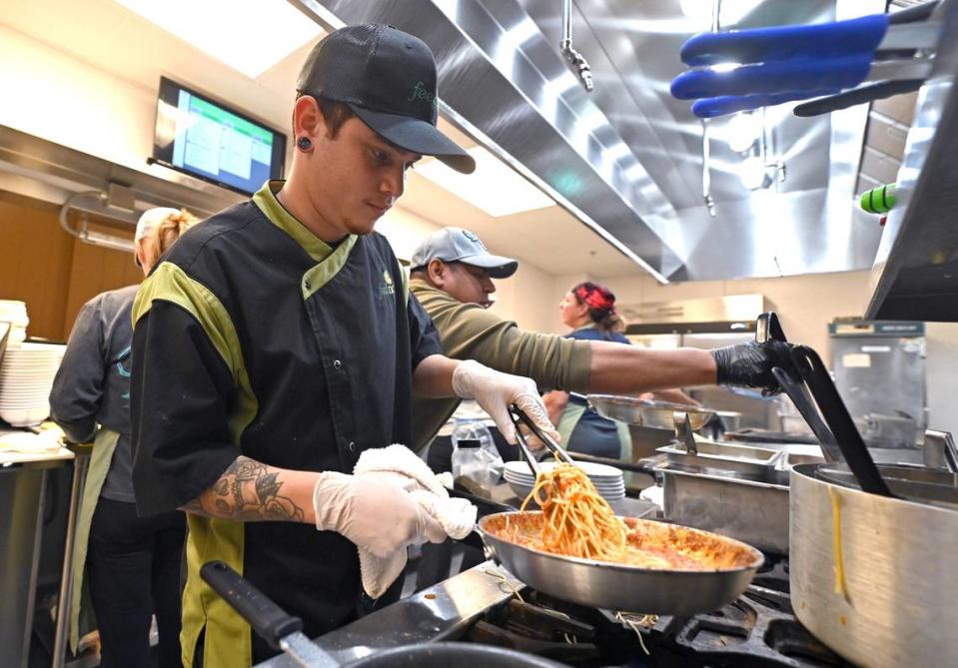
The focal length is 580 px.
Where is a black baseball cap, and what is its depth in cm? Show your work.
Pixel: (384, 86)
Edges: (324, 38), (474, 162)
Size in pixels = sqrt((474 - 324)**2 + (162 - 38)**2) = 195 px
Actual size ~ 26.5 cm
Depth = focal length * actual size / size in pixels = 580 * 26.5 / 195 = 78.8 cm
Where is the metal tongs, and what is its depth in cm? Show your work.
Pixel: (823, 408)
Edges: (761, 315), (879, 494)
Size in pixels = sqrt((879 - 761)**2 + (494 - 315)**2) = 214 px
Actual size ~ 22.1 cm
Depth = focal length * actual size / size in pixels = 580 * 22.1 / 214 = 59.9 cm
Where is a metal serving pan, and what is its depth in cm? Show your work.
Pixel: (622, 576)
Edges: (490, 554), (742, 590)
Size in pixels = sqrt((742 - 490)**2 + (590 - 554)**2) = 255 px
Actual size ~ 24.3 cm
Depth = focal length * actual size / size in pixels = 580 * 24.3 / 255 = 55.3 cm
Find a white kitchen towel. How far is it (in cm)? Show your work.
Pixel: (425, 497)
Edges: (381, 595), (423, 461)
Size in pixels = sqrt((423 - 381)**2 + (595 - 461)**2) = 140 px
Actual size ~ 18.7 cm
Depth = focal length * actual size / size in pixels = 580 * 18.7 / 140 = 77.5 cm
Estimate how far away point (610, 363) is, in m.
1.169
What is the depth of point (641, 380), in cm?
114.7
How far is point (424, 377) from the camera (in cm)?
112.8
